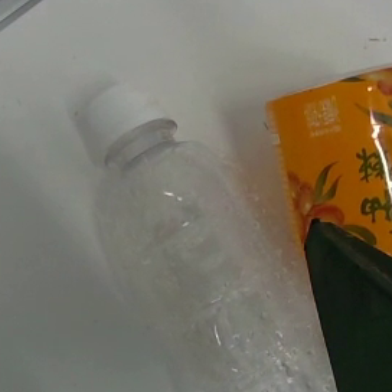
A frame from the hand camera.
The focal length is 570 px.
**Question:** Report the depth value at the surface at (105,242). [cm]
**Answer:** 24.9

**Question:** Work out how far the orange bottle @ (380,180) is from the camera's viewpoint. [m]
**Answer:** 0.194

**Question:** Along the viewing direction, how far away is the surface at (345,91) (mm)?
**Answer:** 194

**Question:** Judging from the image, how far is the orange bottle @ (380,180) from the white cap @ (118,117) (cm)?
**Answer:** 9.8

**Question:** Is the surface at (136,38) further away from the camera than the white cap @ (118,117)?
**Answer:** yes

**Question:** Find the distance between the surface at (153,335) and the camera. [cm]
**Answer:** 24.2

